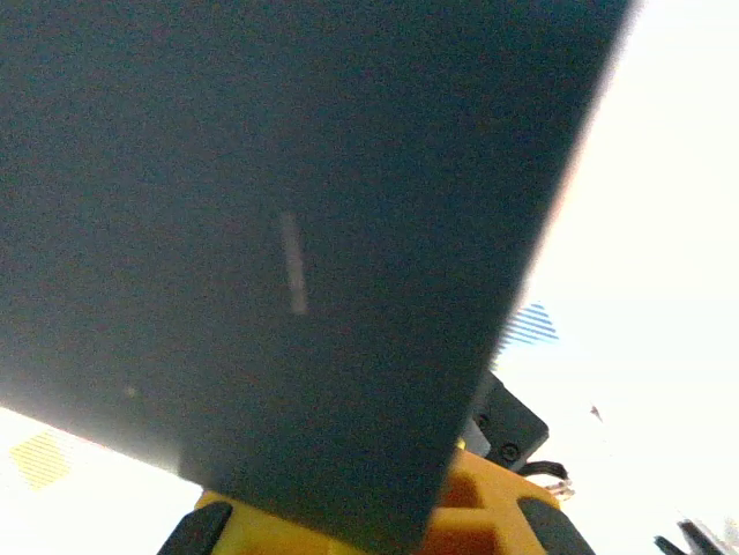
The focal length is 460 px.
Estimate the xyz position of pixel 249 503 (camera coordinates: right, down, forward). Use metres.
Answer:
(-0.016, 0.031, 0.061)

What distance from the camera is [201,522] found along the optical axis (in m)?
0.058

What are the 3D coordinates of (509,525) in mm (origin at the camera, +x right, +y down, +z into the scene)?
(18, 31, 56)

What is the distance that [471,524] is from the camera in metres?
0.058

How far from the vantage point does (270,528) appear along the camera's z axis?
0.058 metres

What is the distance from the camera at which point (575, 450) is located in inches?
25.48

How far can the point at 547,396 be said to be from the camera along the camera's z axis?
2.128 feet

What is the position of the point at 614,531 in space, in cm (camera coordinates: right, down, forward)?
(36.0, 36.2, 64.5)

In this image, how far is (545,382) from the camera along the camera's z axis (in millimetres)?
648

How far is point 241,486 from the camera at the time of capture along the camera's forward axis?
66mm

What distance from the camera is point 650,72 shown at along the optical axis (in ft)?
0.520

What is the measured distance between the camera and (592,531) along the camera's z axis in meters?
0.650
